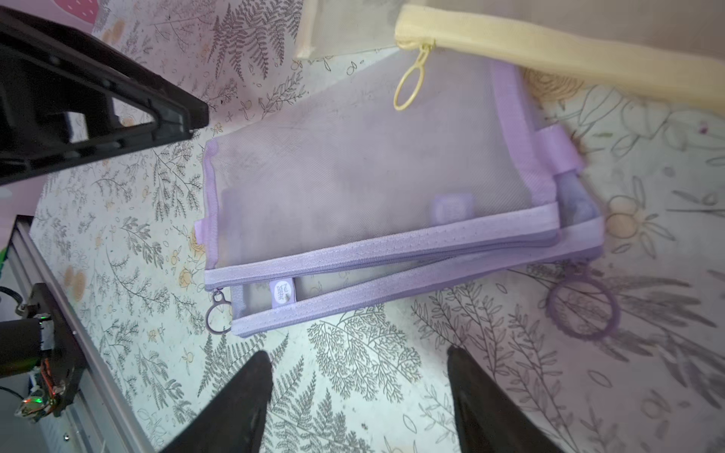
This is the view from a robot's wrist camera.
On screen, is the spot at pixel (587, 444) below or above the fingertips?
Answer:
Below.
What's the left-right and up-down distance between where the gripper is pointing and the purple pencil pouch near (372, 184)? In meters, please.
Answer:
Right: 0.01m; up: 0.03m.
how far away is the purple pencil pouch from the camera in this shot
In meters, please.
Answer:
0.17m.
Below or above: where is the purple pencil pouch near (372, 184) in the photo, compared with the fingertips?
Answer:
Above.
